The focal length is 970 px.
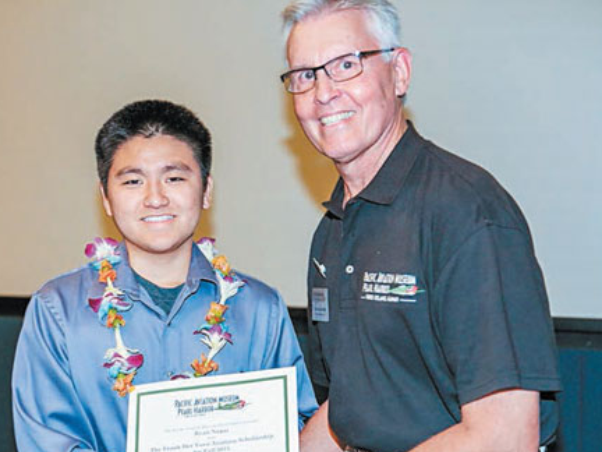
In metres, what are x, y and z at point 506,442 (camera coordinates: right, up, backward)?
(0.35, -0.37, -1.67)

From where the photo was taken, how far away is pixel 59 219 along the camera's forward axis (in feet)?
15.7

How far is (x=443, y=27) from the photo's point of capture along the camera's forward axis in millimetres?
3723

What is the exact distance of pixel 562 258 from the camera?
3.53m

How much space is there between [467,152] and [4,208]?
8.33 ft

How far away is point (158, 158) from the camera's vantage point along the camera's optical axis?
7.05ft

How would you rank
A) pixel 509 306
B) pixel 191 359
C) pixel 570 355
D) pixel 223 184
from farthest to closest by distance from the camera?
pixel 223 184 > pixel 570 355 > pixel 191 359 > pixel 509 306

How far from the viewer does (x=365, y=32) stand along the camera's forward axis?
6.26ft

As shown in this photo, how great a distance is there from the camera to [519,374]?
65.8 inches

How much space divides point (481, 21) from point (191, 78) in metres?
1.38

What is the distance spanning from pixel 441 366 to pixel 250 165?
252 centimetres

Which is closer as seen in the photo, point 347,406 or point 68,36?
point 347,406

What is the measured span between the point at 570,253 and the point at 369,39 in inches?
73.3

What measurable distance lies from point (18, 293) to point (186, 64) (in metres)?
1.54

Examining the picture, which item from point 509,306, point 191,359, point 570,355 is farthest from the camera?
point 570,355

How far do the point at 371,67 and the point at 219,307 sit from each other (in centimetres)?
65

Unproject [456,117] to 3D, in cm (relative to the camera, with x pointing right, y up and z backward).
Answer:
(59, 41, -372)

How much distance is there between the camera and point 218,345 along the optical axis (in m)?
2.18

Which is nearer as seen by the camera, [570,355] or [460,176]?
[460,176]

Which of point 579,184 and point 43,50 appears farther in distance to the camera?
point 43,50

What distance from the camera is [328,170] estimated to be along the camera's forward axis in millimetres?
3987

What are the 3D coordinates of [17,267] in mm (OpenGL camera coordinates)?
(-1470, -213, -4953)

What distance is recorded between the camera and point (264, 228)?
4.20m
